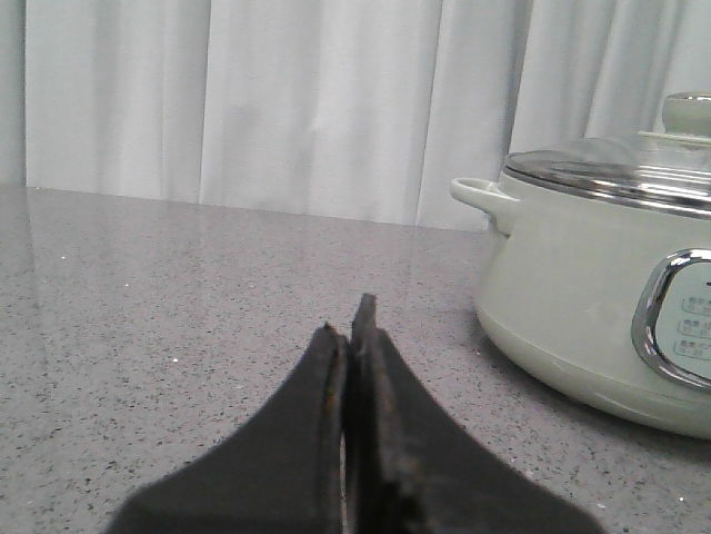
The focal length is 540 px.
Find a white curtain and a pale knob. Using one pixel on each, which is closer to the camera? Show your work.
White curtain: pixel (278, 99), depth ≈ 74.6 cm
Pale knob: pixel (689, 112), depth ≈ 35.3 cm
Depths: 35.3 < 74.6
Answer: pale knob
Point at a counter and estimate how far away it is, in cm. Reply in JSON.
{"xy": [167, 323], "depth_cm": 40.5}
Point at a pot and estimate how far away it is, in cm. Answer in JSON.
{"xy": [606, 302], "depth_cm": 30.0}
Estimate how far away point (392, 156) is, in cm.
77.0
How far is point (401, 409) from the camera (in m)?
0.084
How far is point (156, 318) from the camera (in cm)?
41.0
